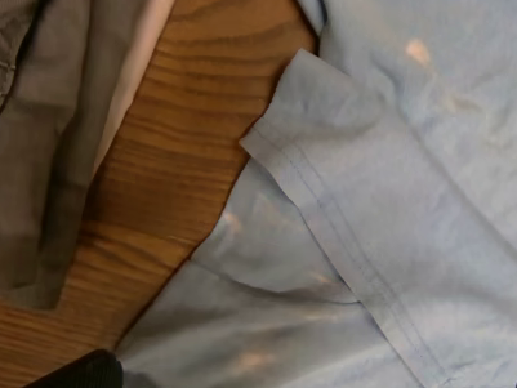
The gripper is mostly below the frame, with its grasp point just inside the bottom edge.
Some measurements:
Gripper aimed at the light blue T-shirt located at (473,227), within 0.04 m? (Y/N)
N
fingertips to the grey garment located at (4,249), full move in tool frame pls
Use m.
left: 0.099 m, up: 0.008 m, forward: 0.043 m
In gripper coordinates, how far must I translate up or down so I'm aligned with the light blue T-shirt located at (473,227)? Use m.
down: 0.024 m
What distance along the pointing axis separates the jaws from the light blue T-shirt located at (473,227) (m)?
0.125 m
